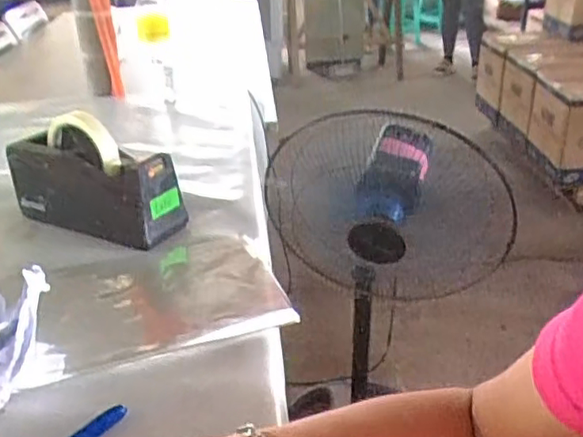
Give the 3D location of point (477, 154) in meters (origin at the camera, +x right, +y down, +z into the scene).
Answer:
(0.266, -0.091, 0.893)

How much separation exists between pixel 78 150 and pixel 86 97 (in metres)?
0.538

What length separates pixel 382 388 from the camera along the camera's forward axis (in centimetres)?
160.1

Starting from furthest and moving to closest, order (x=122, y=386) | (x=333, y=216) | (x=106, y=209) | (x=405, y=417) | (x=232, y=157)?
(x=333, y=216)
(x=232, y=157)
(x=106, y=209)
(x=122, y=386)
(x=405, y=417)

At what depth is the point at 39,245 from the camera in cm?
65.4

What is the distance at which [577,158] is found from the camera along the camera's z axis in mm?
1869

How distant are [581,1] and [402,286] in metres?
1.376

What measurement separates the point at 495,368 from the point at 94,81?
4.119 feet

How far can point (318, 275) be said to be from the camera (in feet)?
3.755

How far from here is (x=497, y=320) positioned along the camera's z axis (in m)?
1.740

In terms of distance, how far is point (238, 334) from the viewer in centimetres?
52.1

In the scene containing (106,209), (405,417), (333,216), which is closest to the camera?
(405,417)

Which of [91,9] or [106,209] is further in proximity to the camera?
[91,9]

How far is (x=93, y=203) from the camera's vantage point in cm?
66.1

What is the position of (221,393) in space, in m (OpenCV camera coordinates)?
(-0.052, 0.129, 0.458)

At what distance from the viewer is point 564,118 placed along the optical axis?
186.5 centimetres

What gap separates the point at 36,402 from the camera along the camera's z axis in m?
0.465

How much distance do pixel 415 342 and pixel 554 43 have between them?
1063 millimetres

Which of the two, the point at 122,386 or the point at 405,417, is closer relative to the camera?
the point at 405,417

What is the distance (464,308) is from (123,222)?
126.1cm

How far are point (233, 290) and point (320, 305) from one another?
88.7cm

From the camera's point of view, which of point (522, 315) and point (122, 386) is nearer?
point (122, 386)

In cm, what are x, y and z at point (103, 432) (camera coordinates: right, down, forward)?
(-12.9, 14.7, 42.6)
